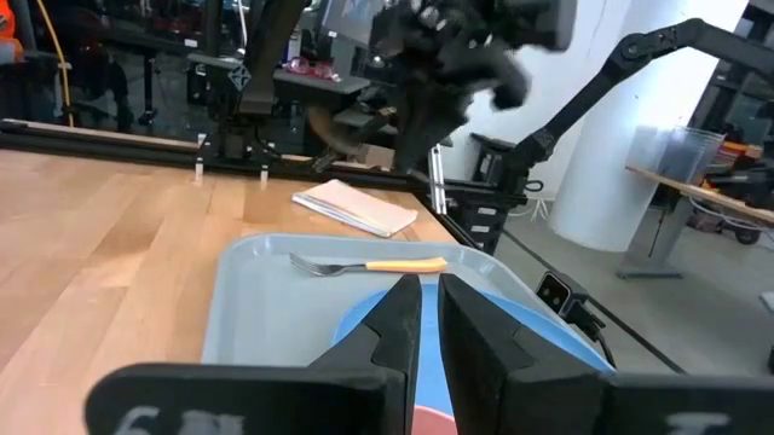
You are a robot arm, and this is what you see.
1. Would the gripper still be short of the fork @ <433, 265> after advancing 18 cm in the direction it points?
Yep.
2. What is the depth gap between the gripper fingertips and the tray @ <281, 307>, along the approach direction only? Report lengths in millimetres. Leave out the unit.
251
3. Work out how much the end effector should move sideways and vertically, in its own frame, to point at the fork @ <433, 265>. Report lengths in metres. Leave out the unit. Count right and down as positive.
(0.047, 0.185)
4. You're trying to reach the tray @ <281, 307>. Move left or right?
left
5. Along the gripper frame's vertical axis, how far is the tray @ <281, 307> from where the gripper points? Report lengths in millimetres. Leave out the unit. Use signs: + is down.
166
